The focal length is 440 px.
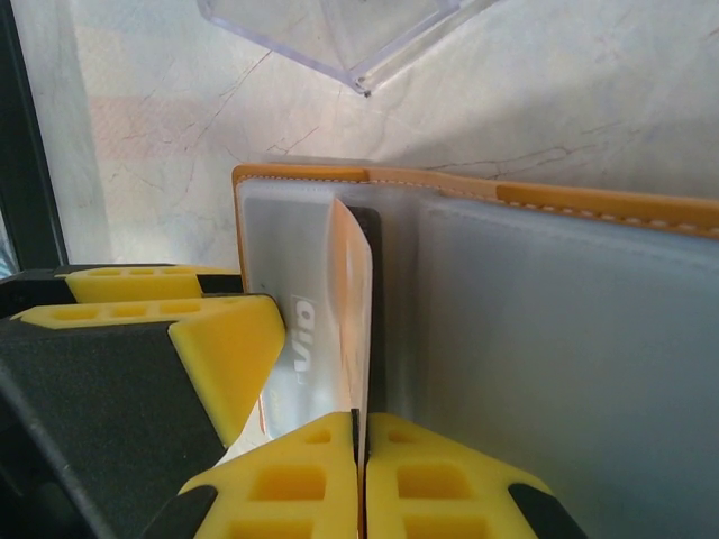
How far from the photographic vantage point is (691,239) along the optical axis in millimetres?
63

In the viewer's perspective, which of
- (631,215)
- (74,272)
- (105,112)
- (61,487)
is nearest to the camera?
(631,215)

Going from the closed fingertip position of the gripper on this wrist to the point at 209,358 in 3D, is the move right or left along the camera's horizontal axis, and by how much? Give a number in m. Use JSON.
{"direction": "left", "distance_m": 0.037}

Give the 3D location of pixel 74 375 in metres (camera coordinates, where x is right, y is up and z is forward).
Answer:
(-0.060, -0.022, 0.094)

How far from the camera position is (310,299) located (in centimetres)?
12.9

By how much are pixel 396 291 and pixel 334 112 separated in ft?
0.16

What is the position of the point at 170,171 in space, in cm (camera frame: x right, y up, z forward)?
(-8.5, 4.6, 20.2)

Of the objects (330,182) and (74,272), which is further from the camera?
(74,272)

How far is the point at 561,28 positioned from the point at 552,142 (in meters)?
0.02

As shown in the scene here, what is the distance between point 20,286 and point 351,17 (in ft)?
0.41

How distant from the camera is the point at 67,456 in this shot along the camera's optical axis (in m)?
0.10

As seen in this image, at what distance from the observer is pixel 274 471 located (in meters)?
0.07

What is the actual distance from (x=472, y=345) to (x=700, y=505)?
43 millimetres

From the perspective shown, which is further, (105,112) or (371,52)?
(105,112)

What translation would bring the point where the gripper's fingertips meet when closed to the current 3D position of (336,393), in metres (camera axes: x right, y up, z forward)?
(-0.007, -0.001, 0.039)

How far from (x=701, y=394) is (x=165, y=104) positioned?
204 mm

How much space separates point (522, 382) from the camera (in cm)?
8.5

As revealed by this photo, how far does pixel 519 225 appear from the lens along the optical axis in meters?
0.08

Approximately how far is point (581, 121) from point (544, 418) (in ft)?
0.18

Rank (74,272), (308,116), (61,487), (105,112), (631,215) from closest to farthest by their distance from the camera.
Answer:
(631,215), (61,487), (308,116), (74,272), (105,112)

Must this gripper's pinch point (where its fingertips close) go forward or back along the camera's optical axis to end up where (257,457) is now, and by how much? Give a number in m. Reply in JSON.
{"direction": "back", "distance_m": 0.022}

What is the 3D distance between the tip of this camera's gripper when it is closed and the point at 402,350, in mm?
26

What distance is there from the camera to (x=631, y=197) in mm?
69

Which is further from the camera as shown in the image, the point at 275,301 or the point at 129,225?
the point at 129,225

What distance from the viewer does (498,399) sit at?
0.09 metres

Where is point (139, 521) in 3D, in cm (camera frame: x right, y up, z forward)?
(-5.1, -5.9, 10.3)

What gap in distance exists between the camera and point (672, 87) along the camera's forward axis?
0.06 metres
